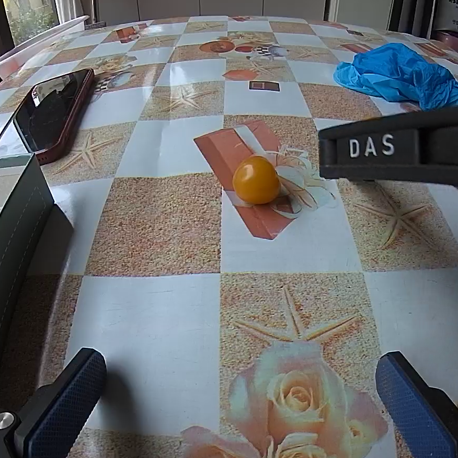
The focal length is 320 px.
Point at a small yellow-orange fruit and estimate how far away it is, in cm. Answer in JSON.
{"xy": [256, 180], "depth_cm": 14.7}
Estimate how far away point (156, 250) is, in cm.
14.5
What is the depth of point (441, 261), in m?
0.14
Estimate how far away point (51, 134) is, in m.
0.19
